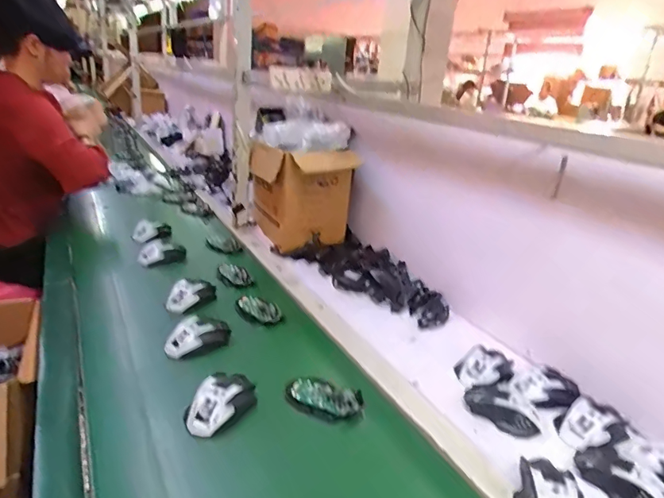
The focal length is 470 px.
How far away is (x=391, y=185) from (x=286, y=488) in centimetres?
79.0

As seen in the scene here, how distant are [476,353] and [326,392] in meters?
0.275

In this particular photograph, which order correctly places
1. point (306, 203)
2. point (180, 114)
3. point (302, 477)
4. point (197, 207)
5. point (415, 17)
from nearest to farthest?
1. point (302, 477)
2. point (306, 203)
3. point (415, 17)
4. point (197, 207)
5. point (180, 114)

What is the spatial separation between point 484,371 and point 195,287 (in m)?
0.552

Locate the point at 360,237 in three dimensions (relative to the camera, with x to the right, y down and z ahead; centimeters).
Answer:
(7.6, -3.2, 126.1)

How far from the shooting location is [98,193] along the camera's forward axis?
1506mm

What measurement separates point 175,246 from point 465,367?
2.316 feet

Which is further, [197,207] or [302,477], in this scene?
[197,207]

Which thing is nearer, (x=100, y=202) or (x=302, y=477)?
(x=302, y=477)

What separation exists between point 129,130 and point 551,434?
242.8 cm

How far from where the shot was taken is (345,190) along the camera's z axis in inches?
46.92

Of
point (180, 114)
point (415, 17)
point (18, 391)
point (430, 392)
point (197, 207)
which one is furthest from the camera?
point (180, 114)

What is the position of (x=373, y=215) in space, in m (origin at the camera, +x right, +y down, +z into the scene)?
(0.111, -0.089, 1.239)

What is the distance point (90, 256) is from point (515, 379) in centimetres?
112.4

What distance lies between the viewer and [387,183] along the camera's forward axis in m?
1.187

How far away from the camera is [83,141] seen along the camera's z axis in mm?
1334

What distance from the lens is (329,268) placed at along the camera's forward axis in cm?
108.3

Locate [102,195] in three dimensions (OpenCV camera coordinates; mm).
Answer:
(-743, -173, 1509)

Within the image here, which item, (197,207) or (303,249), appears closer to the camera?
(303,249)

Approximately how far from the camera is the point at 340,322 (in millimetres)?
875

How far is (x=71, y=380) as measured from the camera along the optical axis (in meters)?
0.648

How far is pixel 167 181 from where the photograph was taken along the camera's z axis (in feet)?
6.156

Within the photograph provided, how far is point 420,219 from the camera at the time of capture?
1224mm
